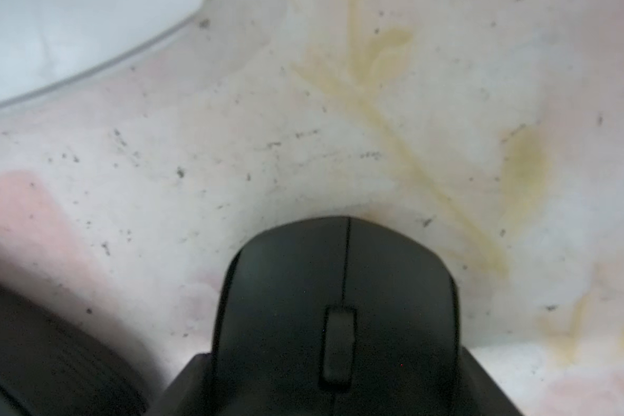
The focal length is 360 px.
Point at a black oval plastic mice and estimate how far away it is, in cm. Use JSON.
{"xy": [337, 332], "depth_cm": 7.8}
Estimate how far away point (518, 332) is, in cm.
9.9
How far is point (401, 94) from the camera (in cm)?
7.9
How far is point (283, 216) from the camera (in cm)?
9.1
